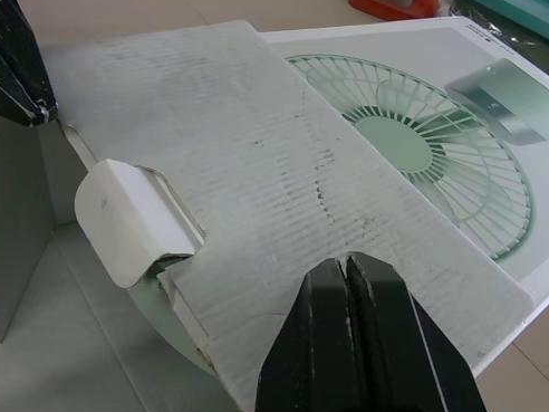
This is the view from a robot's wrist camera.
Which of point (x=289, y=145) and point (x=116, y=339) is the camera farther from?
point (x=116, y=339)
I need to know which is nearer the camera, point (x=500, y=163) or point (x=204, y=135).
point (x=204, y=135)
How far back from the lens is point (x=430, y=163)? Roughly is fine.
15 cm
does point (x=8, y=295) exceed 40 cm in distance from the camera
nope
